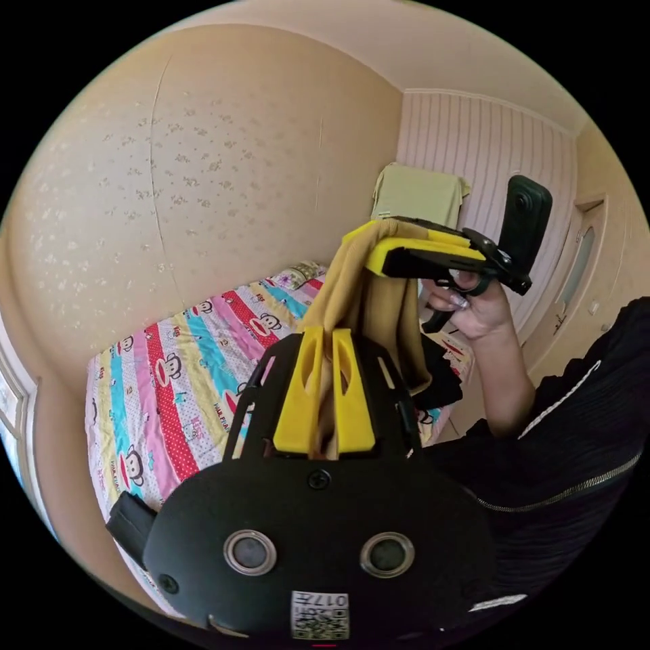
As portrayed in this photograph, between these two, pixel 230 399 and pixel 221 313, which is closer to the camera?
pixel 230 399

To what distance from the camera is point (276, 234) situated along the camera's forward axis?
194.6cm

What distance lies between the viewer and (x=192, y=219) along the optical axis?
127.8 cm

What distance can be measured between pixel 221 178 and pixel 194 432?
2027 millimetres

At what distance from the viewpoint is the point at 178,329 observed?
1473mm

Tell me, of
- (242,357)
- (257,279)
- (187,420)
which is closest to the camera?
(187,420)

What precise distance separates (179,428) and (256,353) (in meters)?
0.762

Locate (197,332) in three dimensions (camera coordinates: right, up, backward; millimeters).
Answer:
(-1173, 1, -1476)

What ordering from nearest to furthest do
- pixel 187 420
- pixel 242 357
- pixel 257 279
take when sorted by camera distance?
pixel 187 420
pixel 242 357
pixel 257 279

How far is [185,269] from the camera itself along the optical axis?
148.1 centimetres

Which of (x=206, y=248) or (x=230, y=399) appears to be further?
(x=206, y=248)

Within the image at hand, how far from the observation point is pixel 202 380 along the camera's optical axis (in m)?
1.154

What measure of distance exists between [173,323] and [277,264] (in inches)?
52.77

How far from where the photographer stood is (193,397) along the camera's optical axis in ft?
3.456

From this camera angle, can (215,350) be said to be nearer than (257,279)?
Yes

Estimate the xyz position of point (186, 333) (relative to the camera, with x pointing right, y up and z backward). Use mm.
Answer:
(-1284, -11, -1450)

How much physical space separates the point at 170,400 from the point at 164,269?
1187 millimetres

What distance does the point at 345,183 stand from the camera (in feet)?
6.779

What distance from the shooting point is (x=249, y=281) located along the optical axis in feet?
6.733

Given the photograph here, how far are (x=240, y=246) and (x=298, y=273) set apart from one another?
0.723 m

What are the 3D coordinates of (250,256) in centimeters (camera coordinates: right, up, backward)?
(-84.9, 82.4, -189.9)

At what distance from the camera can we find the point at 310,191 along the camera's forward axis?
1.865m

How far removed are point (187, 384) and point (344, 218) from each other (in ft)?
8.756
